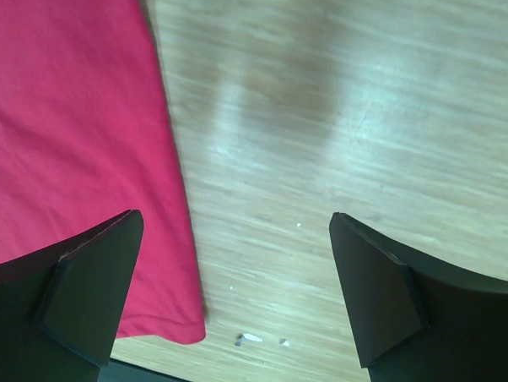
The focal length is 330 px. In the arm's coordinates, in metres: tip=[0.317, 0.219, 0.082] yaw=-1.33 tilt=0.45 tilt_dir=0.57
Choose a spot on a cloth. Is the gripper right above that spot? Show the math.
Cloth: at (72, 149)
Spot straight below the gripper: (251, 161)
Offset right in the image ~ -0.120 m
Offset up in the image ~ 0.003 m
Image right, in the arm's axes = (cos(yaw), sin(yaw)) = (cos(-1.33), sin(-1.33)) = (0.238, -0.971)
Image up, in the arm's axes = (-sin(yaw), cos(yaw)) = (0.971, 0.238)
Move = offset right * image right + offset up * image up = -0.120 * (0.238, -0.971) + 0.003 * (0.971, 0.238) = (-0.026, 0.117) m
New position = tip + move = (0.317, 0.219) + (-0.026, 0.117) = (0.291, 0.336) m
Distance to move = sqrt((-0.026)**2 + 0.117**2) = 0.120 m
Lined up (within 0.02 m)? 0.120 >= 0.02, so no
